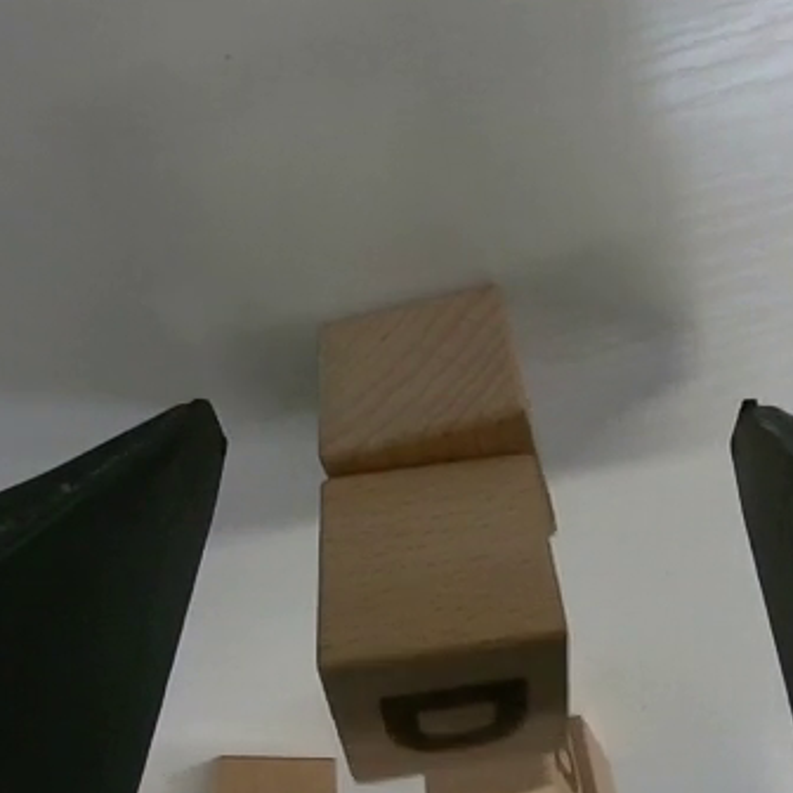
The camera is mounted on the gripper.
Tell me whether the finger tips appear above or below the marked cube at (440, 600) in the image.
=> above
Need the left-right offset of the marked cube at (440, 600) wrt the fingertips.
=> left by 0.1 inches
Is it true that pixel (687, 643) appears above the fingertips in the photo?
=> no
